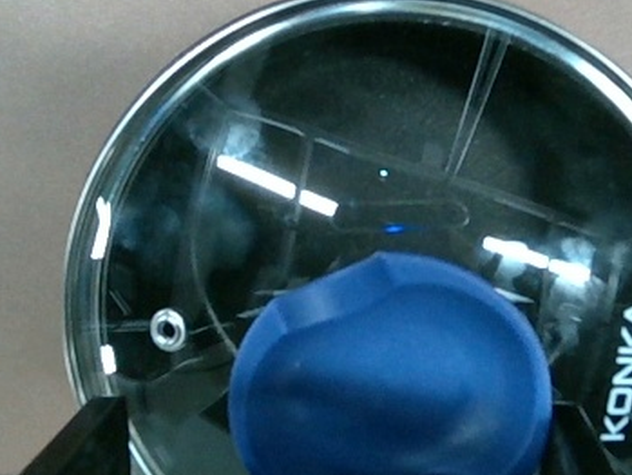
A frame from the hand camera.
1. Sweeping a ruler's edge bottom-to-top across the picture, which object does it meet first, the blue knob or the lid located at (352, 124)?
The blue knob
2. Which of the blue knob or the lid would a wiper moving upward from the image's bottom border reach sooner?
The blue knob
